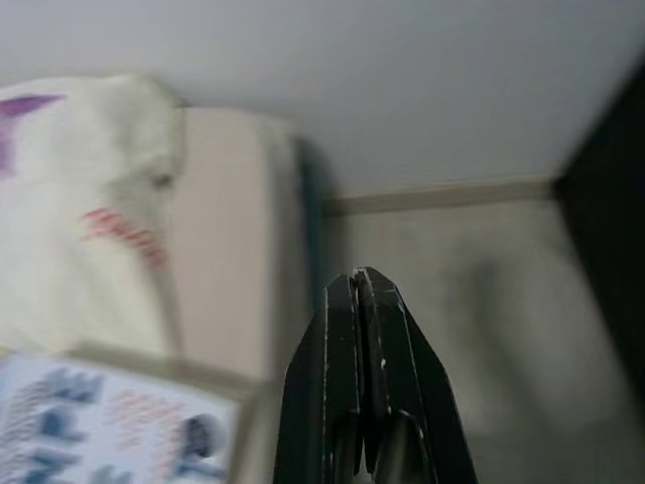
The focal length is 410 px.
Question: Depth comparison between the spot at <521, 377> and the spot at <437, 361>: which is farther?
Answer: the spot at <521, 377>

Question: Is the spot at <547, 292> further back in the scene than the spot at <125, 416>?
Answer: yes

Question: Check whether the distance from the camera to the spot at <25, 197> is below 900 millimetres.
Answer: yes

